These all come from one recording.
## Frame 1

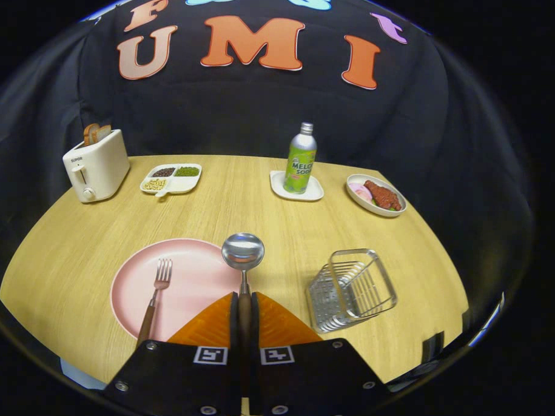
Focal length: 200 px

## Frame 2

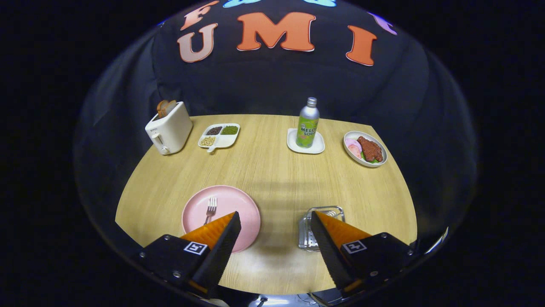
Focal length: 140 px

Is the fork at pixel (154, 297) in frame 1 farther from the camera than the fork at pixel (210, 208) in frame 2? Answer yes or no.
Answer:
No
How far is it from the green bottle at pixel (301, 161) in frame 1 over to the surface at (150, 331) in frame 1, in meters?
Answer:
~0.454 m
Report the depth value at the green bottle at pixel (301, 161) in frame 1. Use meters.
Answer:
~0.432 m
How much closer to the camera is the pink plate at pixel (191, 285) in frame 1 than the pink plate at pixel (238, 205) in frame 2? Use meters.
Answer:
0.076 m
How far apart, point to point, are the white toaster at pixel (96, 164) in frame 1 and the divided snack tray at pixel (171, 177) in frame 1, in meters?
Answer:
~0.207 m
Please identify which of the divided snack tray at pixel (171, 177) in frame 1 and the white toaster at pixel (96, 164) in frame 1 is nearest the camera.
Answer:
The white toaster
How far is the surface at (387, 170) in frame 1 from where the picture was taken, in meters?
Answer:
~0.803 m
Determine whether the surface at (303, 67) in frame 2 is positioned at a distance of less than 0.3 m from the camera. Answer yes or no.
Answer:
No
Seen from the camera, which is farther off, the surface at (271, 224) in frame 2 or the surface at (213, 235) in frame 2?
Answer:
The surface at (271, 224) in frame 2
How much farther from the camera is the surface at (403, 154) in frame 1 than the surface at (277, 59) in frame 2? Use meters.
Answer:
0.285 m
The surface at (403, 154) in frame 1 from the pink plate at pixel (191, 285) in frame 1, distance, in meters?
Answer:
~0.941 m
